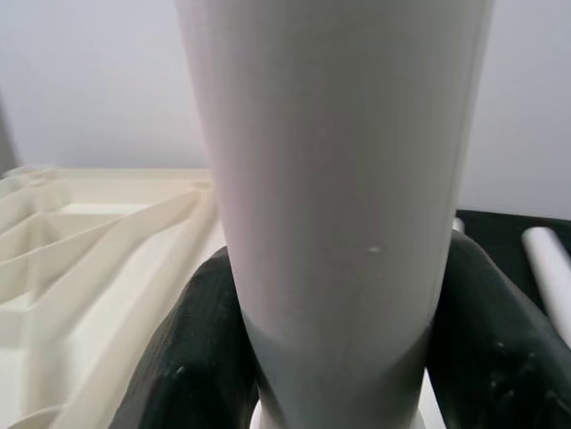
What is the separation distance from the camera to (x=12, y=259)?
13.46 inches

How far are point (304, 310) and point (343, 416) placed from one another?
0.022m

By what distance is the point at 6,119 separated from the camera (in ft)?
2.112

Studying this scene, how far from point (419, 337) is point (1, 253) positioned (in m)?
0.421

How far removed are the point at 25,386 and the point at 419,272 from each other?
0.875 feet

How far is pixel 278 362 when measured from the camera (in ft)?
0.201

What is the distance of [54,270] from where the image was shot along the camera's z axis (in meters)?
0.356

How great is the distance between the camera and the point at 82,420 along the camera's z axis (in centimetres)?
20.9

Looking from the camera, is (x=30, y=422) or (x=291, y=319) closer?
(x=291, y=319)

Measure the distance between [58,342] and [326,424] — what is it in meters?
0.271

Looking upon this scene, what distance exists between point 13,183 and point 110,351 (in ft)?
1.309

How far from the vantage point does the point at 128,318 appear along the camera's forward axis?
297mm

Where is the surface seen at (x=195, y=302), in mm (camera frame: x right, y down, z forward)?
(-14, 14, 62)

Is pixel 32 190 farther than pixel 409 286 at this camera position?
Yes

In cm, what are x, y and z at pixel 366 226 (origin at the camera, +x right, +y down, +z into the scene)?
(1.1, 0.2, 5.1)

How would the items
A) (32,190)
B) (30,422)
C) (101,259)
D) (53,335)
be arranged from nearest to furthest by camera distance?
(30,422)
(53,335)
(101,259)
(32,190)

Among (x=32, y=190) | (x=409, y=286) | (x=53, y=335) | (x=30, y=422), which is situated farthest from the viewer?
(x=32, y=190)

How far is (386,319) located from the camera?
2.20 inches

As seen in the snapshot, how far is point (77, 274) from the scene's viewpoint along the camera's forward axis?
34.1cm

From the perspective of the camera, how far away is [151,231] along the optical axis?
44.1 centimetres

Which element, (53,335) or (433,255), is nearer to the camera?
(433,255)

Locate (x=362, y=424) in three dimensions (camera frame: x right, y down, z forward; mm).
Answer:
(13, 35, 65)

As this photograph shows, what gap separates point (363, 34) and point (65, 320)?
1.050 feet
